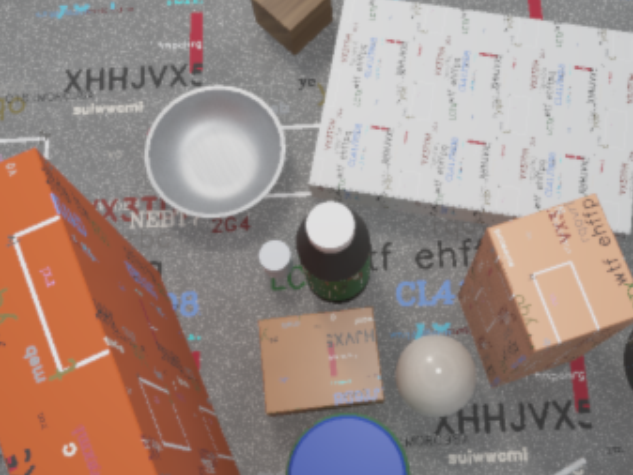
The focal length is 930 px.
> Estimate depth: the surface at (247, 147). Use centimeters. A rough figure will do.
74 cm or so.
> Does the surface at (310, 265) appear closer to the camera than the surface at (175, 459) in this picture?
No
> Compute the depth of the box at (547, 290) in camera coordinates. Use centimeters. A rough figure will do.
The camera is 51 cm from the box at (547, 290).
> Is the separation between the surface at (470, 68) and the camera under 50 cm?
No
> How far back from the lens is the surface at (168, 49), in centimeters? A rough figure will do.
Estimated at 77 cm.
